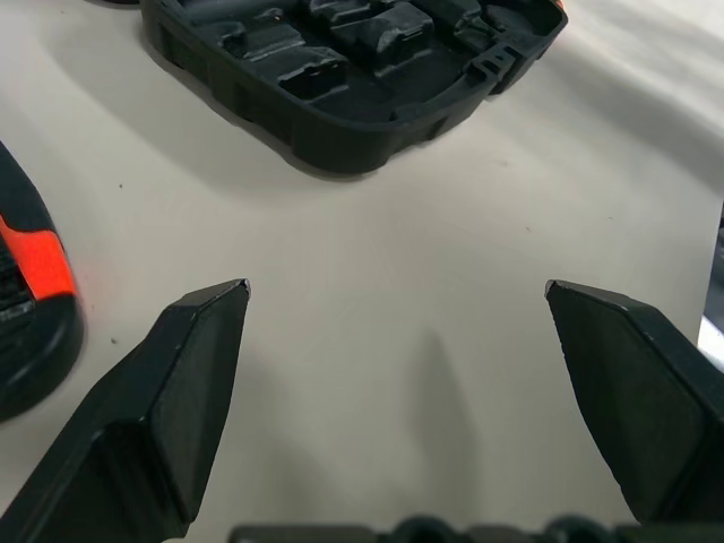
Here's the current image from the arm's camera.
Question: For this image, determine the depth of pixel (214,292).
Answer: Approx. 88 mm

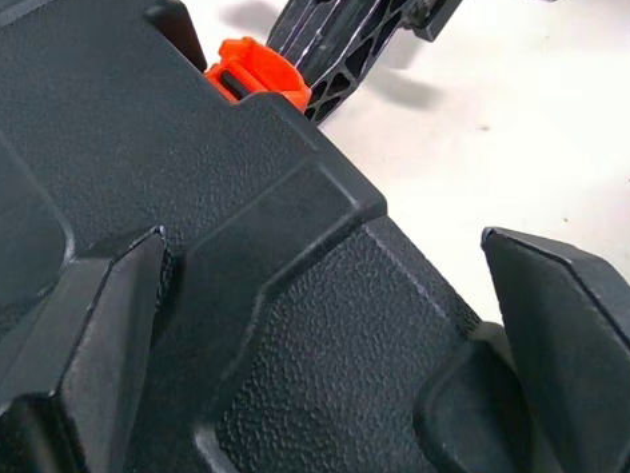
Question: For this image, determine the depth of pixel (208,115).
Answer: Approx. 113 mm

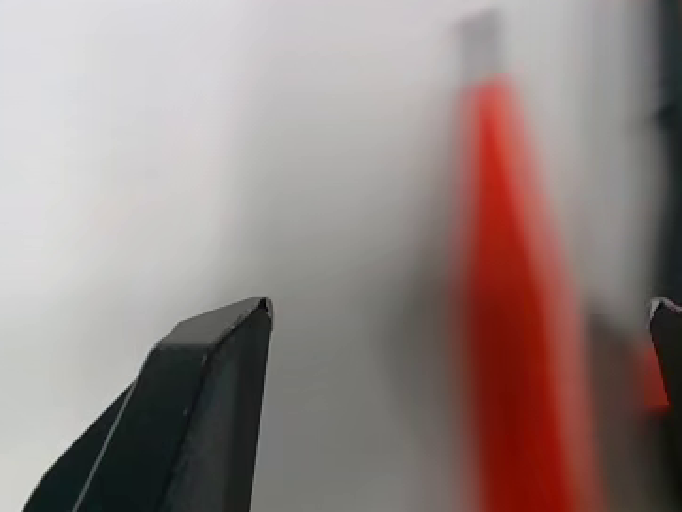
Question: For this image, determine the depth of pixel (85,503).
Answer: Approx. 63 mm

